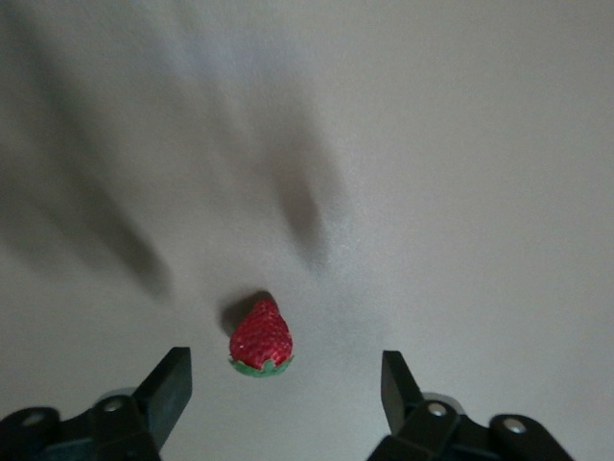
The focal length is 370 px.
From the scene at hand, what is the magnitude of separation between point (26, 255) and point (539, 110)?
0.25m

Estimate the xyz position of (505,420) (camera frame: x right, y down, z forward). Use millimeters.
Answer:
(54, 51, 102)

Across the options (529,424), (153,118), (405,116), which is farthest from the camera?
(405,116)

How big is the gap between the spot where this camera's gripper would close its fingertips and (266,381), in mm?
62

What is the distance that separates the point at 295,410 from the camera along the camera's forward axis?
0.769 feet

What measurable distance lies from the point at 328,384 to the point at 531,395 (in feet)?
0.57

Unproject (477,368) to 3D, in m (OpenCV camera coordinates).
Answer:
(0.116, 0.093, 0.256)

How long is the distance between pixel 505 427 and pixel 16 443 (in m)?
0.12

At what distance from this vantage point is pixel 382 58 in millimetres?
156

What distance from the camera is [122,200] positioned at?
0.16 m

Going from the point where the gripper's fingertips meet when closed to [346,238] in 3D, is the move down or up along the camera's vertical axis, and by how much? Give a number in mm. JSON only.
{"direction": "up", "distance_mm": 60}

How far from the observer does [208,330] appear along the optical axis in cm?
19.5

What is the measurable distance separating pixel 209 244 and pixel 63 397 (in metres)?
0.12

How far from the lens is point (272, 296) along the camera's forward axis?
19.5 cm

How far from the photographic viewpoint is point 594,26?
0.560 feet

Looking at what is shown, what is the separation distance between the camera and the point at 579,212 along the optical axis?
0.712 feet

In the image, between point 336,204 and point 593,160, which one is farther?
point 593,160

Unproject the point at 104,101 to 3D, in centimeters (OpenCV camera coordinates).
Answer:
(-7.8, -5.1, 14.0)

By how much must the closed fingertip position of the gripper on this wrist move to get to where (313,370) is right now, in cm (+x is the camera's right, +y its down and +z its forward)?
(1.2, 1.9, 5.9)

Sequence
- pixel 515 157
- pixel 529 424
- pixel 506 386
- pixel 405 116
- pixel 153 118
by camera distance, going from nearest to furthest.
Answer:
pixel 529 424 < pixel 153 118 < pixel 405 116 < pixel 515 157 < pixel 506 386

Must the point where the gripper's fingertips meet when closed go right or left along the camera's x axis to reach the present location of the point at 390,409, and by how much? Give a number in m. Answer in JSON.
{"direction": "right", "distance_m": 0.040}

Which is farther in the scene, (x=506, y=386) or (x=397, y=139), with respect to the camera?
(x=506, y=386)

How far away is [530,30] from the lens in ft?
0.54

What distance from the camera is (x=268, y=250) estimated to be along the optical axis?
0.599 feet

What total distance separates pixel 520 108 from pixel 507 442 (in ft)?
0.50

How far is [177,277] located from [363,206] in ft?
0.32
